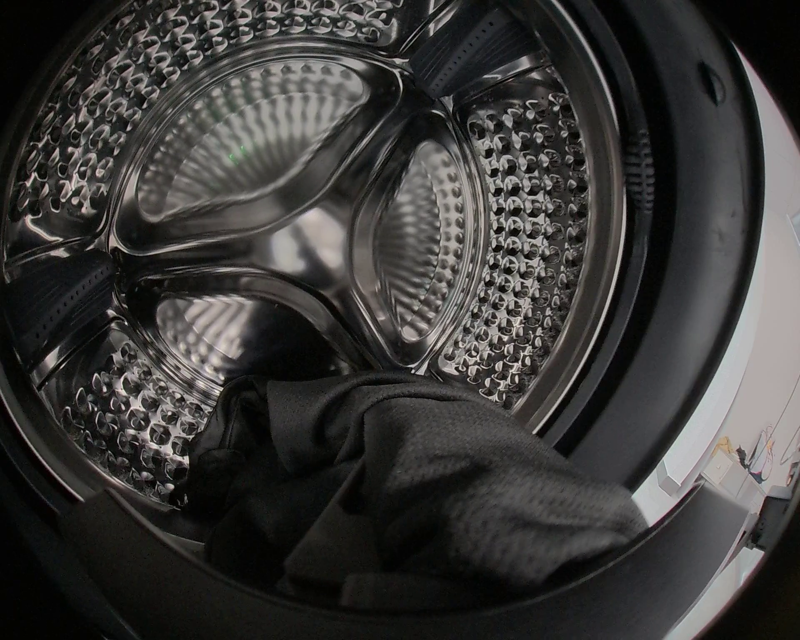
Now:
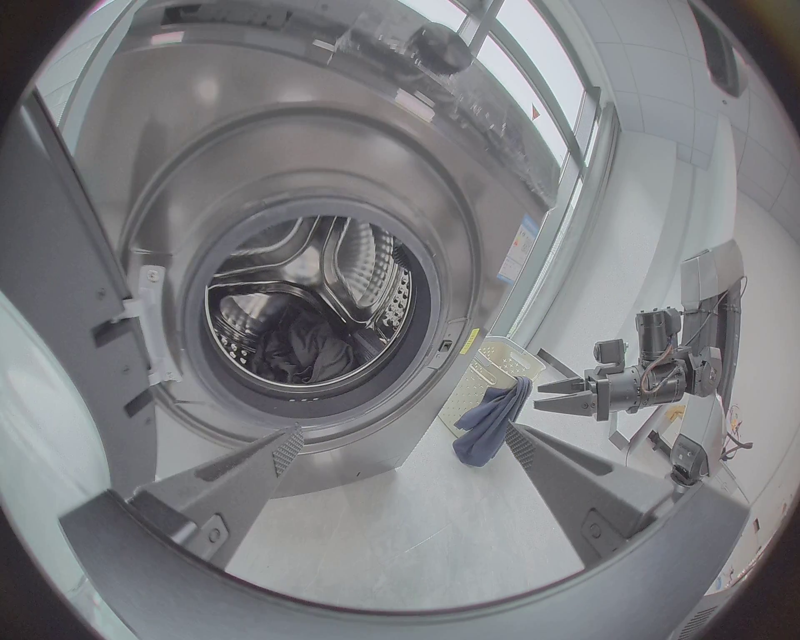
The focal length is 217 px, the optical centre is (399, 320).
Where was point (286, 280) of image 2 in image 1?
[276, 269]
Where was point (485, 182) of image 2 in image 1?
out of view
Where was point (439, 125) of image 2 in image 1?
out of view
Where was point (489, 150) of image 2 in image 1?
out of view
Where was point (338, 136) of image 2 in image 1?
out of view
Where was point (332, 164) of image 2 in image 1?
out of view
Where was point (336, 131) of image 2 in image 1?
out of view
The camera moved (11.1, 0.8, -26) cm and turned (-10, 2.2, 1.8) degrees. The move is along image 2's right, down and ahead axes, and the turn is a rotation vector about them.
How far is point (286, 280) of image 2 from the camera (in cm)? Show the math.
Same point in image 1: (276, 269)
Lens distortion: too large to triangulate
Depth ~ 44.7 cm
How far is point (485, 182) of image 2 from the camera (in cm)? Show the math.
Same point in image 1: out of view, so can't triangulate
Depth ~ 22.4 cm
